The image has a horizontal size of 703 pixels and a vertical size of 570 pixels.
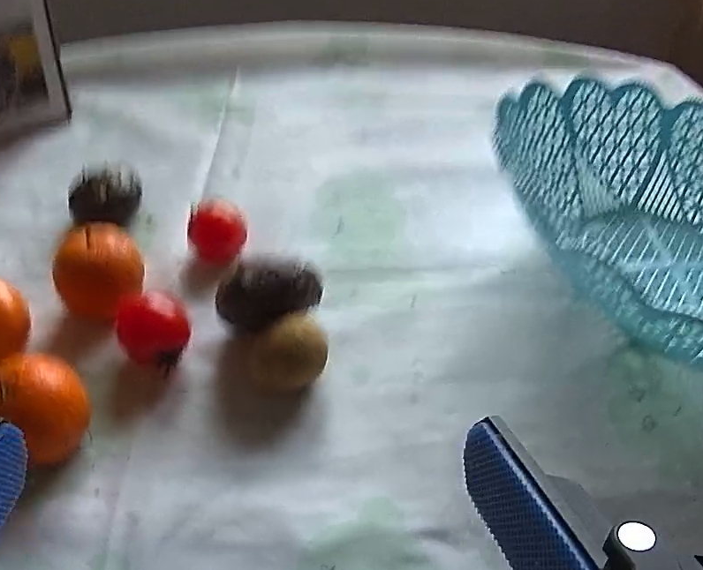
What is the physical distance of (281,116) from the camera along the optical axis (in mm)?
355

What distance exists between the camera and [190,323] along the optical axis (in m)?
0.215

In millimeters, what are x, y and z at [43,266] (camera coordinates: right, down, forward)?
(-152, -9, 239)

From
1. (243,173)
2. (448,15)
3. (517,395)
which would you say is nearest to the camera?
(517,395)

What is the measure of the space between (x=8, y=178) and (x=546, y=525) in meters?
0.358

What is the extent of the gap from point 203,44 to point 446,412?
0.385 metres

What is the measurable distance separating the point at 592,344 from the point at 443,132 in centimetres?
18.4

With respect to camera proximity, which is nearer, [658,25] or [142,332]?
[142,332]

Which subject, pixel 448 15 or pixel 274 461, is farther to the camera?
pixel 448 15

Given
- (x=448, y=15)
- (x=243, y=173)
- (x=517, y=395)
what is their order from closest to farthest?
(x=517, y=395) < (x=243, y=173) < (x=448, y=15)

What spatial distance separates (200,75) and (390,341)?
311 mm

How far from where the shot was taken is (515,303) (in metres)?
0.228

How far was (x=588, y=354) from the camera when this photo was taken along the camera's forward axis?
20.8cm

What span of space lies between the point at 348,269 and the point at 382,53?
10.84 inches

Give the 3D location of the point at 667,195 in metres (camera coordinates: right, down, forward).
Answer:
(0.193, -0.051, 0.284)

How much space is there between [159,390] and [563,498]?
0.151 m

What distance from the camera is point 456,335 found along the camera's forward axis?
0.214 m

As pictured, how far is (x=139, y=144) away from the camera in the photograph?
0.330 meters

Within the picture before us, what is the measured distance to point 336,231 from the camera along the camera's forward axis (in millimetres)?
264

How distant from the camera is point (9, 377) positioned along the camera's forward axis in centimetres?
14.7

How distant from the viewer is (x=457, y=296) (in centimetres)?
23.1

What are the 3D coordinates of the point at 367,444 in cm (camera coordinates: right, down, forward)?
(0.7, 5.3, 17.7)

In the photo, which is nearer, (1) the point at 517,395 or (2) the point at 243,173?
(1) the point at 517,395
